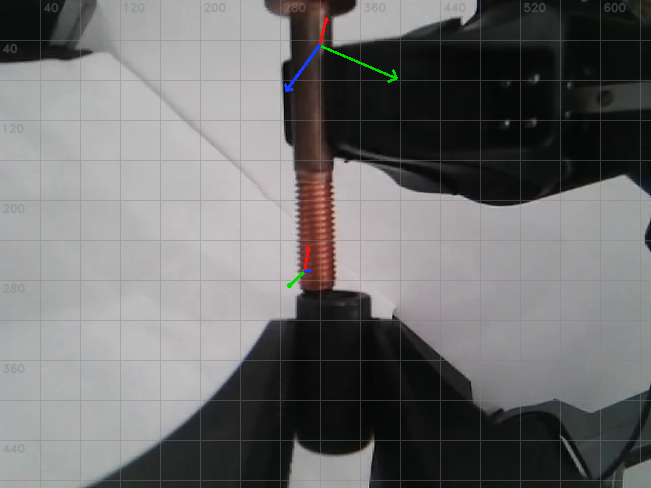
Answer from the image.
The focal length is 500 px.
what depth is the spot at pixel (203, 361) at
44.6 cm
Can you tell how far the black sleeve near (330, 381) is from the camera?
10.3 cm
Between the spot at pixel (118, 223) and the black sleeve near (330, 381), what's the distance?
44.7 cm
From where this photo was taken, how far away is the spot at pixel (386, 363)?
9.3 cm
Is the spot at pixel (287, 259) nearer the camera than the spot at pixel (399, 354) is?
No
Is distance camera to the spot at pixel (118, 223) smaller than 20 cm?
No
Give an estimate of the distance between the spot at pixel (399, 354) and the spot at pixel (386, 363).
0.4 cm
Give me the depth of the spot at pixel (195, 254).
54.4 cm
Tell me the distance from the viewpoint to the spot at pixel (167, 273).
49.4 cm
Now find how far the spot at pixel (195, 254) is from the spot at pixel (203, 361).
13.6 cm
